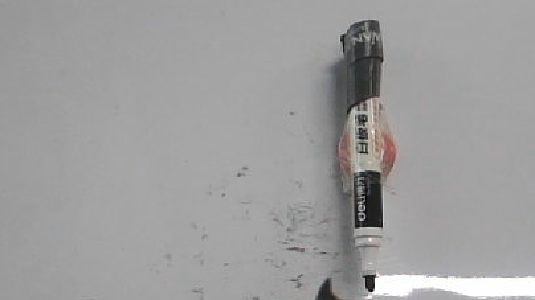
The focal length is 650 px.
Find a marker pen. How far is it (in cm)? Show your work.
Location: (367, 171)
Edge pixels: (366, 20), (366, 290)
Size in the image = 290 - 20 = 270 px
Actual size ~ 13.5 cm
Depth = focal length * actual size / size in the image = 650 * 13.5 / 270 = 32.5 cm
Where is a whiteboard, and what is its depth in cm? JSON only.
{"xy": [52, 111], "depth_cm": 35.1}
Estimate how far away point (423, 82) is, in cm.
35.3
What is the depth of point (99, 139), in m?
0.348
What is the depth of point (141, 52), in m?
0.356
